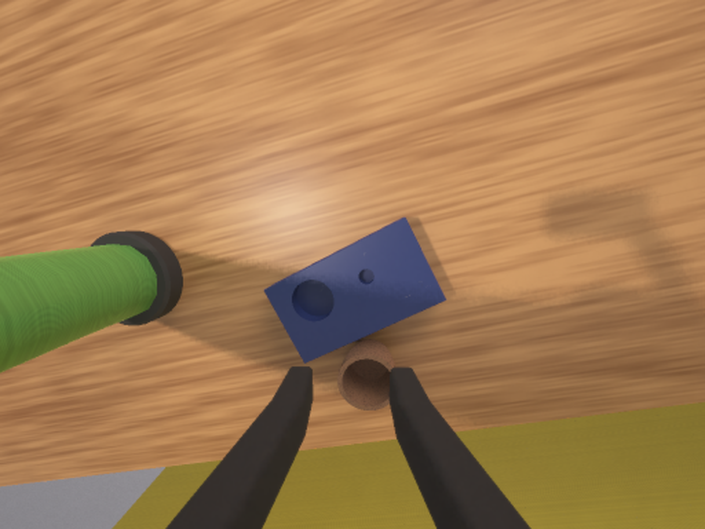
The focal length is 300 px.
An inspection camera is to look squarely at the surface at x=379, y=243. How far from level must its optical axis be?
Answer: 90 deg
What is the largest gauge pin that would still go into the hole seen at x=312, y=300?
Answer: 4 cm
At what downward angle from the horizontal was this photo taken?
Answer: 78 deg
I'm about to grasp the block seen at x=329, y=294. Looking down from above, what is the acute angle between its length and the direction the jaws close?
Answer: 28 deg
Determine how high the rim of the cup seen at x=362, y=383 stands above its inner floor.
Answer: 3 cm
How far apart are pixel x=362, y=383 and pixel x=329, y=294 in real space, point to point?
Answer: 9 cm
